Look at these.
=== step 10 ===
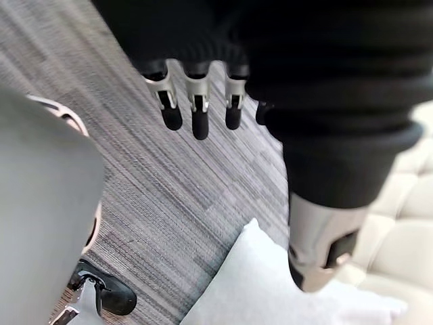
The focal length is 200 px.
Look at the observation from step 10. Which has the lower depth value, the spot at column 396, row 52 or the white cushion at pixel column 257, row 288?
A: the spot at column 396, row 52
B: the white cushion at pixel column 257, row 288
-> A
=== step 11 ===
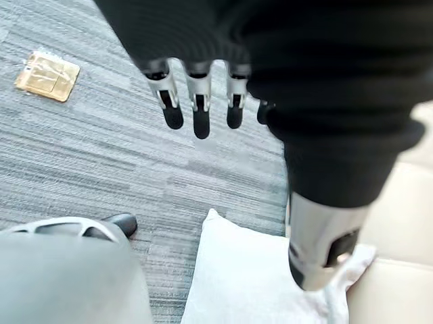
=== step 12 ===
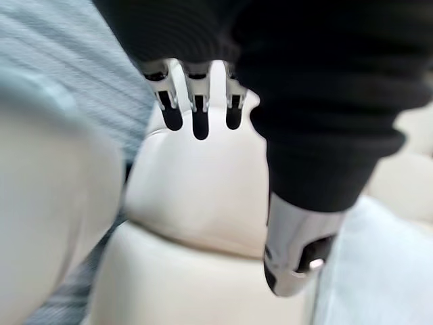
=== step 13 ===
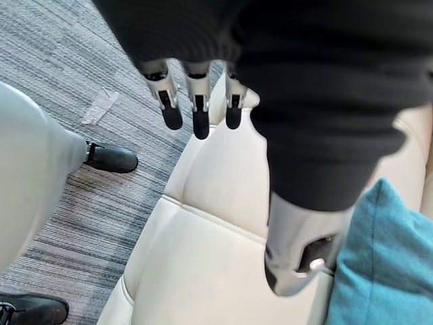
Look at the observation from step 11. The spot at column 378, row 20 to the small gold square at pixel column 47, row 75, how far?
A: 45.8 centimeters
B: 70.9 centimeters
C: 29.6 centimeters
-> B
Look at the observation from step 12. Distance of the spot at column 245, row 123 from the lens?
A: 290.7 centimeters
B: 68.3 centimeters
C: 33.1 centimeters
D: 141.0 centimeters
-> C
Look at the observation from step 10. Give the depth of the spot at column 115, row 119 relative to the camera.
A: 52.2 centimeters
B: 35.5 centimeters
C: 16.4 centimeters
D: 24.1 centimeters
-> A
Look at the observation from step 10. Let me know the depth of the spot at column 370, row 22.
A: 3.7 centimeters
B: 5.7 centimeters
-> A
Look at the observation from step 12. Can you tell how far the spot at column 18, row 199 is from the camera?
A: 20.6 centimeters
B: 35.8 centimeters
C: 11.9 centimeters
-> A
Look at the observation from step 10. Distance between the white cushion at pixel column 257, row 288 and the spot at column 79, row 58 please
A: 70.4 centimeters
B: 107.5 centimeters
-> A
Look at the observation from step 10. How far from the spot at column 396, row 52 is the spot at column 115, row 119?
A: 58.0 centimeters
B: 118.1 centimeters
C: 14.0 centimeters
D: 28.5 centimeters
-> A
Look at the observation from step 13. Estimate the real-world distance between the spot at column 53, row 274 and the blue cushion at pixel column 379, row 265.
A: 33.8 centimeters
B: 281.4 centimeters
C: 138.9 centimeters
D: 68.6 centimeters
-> D
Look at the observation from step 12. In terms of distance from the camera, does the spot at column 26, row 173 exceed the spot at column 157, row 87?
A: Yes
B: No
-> A
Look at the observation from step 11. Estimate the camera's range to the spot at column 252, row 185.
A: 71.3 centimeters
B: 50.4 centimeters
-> A
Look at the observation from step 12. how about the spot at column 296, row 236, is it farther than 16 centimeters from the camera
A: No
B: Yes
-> A
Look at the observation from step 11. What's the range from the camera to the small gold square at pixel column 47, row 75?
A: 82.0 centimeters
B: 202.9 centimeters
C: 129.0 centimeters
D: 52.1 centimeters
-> D
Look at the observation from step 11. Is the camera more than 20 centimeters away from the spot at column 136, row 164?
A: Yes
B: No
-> A
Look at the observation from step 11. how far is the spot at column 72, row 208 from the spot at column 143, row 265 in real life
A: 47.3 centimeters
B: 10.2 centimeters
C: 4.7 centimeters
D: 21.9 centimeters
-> D
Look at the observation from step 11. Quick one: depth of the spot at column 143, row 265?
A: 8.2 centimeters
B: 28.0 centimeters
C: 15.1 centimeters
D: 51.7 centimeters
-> D
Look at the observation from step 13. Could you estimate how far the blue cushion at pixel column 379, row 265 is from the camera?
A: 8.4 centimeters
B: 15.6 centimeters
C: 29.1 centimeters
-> C
